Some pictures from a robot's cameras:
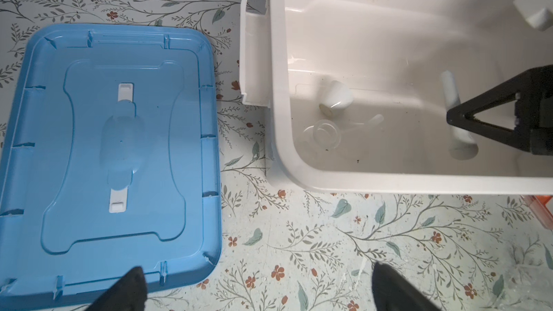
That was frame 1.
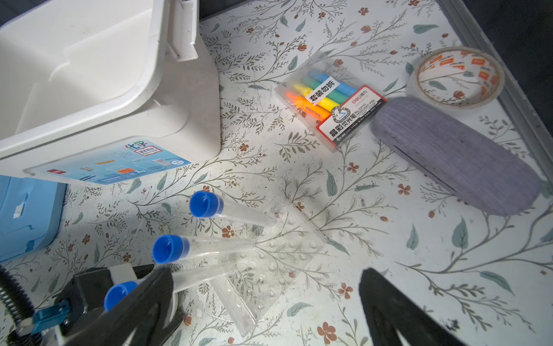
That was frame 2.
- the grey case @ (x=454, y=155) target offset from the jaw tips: right by 19.7 centimetres, up by 0.8 centimetres, forward by 12.0 centimetres
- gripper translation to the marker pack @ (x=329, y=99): right by 9.6 centimetres, up by 4.4 centimetres, forward by 23.5 centimetres
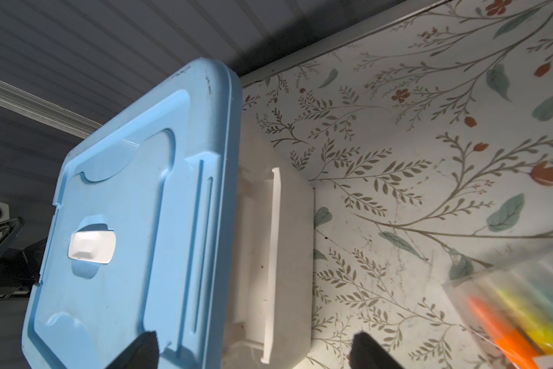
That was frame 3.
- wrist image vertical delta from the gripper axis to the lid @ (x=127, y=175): up by 2.0 centimetres
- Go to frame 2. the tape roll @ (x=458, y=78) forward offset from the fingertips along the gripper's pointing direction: 21.8 centimetres
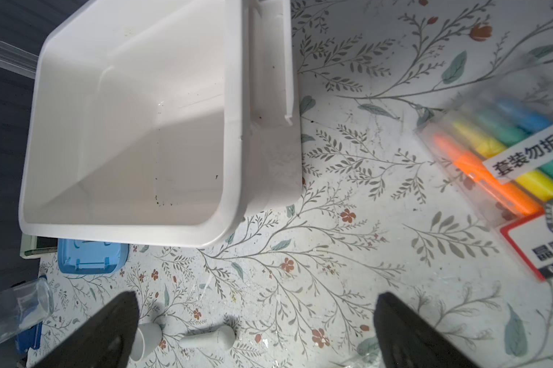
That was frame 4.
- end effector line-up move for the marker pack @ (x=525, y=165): right by 20.7 centimetres, up by 0.5 centimetres
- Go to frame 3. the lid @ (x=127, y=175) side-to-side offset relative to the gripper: left by 10.0 centimetres
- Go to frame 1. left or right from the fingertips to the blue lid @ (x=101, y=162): left
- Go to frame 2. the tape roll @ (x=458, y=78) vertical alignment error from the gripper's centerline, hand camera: up by 7.1 centimetres
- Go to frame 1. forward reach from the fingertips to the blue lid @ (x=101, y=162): 19.4 centimetres
